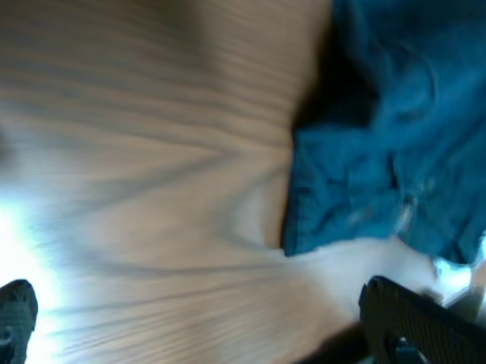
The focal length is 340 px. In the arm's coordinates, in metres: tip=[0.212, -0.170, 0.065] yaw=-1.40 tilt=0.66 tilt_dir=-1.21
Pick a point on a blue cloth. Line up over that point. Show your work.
Blue cloth: at (412, 160)
Where the gripper would land: (94, 204)
Gap right in the image: about 0.289 m
Gap up in the image: about -0.025 m (measured in the arm's xy plane; from this camera angle, the point appears above the landing spot)
Image right, in the arm's axes = (cos(yaw), sin(yaw)) = (cos(-1.40), sin(-1.40)) = (0.170, -0.985)
Image up, in the arm's axes = (-sin(yaw), cos(yaw)) = (0.985, 0.170)
Move = gap right * image right + gap up * image up = 0.289 * (0.170, -0.985) + (-0.025) * (0.985, 0.170) = (0.025, -0.289) m
New position = tip + move = (0.212, -0.170) + (0.025, -0.289) = (0.237, -0.459) m
Distance to move = sqrt(0.025^2 + (-0.289)^2) = 0.290 m
Already lined up (within 0.02 m)? 0.290 >= 0.02, so no
